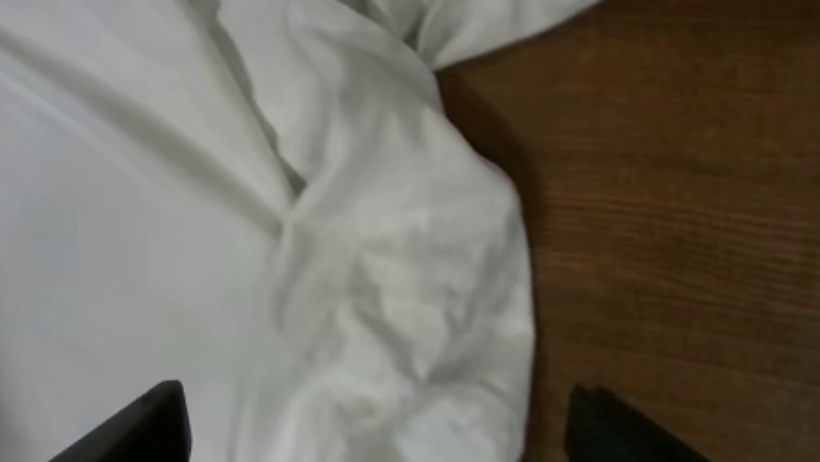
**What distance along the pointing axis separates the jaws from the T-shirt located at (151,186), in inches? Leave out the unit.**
8.2

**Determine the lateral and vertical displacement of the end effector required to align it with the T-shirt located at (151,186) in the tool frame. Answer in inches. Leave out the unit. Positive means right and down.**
[-4.9, 2.2]

